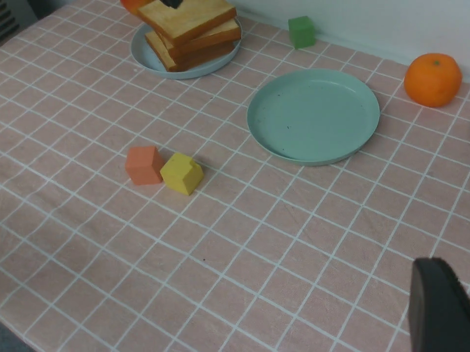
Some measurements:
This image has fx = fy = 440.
Q: Camera-to-orange block seen at [144, 162] range?
(a) 861mm (b) 564mm
A: (b) 564mm
Q: I'd like to know the width of the orange block seen at [144, 162].
(a) 466mm (b) 218mm (c) 102mm (d) 48mm
A: (d) 48mm
Q: Is it the green block seen at [300, 25] or the yellow block seen at [180, 171] that's closer to the camera?
(a) the green block (b) the yellow block
A: (b) the yellow block
